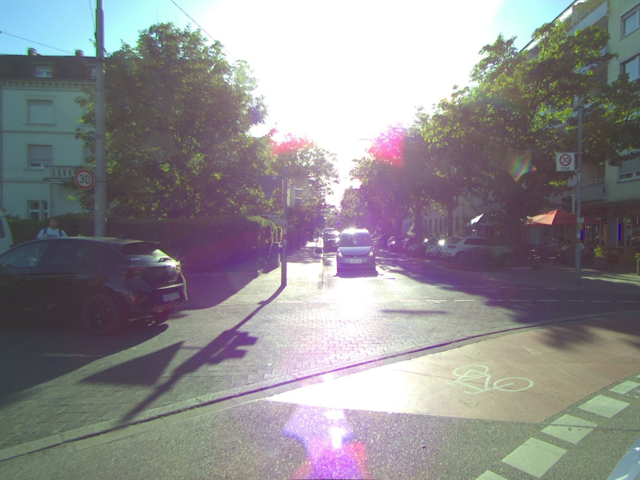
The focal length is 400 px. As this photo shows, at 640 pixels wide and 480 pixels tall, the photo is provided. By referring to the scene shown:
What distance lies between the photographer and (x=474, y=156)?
19.8 metres

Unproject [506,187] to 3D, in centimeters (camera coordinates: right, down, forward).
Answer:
(895, -244, 1866)

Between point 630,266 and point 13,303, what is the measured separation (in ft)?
73.2

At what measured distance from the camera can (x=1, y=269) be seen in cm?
647

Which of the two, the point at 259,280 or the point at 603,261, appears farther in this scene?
the point at 603,261

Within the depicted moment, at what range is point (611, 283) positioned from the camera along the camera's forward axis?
12522 millimetres

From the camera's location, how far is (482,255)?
18429mm

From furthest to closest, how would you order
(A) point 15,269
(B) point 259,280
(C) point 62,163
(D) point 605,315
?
(C) point 62,163 > (B) point 259,280 > (D) point 605,315 > (A) point 15,269

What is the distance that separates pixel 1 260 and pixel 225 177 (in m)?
12.4

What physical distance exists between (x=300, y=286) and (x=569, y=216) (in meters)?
19.2

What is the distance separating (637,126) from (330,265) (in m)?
13.4

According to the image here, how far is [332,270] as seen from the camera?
1771 cm

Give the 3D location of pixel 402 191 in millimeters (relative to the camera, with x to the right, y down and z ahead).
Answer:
(7403, -4230, 35176)

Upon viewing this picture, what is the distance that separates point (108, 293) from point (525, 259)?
17841 millimetres

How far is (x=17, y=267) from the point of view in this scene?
6344 mm

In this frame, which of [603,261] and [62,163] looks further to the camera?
[62,163]

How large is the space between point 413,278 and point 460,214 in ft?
128

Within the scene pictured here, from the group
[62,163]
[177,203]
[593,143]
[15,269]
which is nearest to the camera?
[15,269]

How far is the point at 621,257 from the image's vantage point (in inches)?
872

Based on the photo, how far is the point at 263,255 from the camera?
15365 mm

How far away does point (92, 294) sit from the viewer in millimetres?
6163

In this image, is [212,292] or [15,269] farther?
[212,292]

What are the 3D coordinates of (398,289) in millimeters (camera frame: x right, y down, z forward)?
(2264, 1345, 11312)
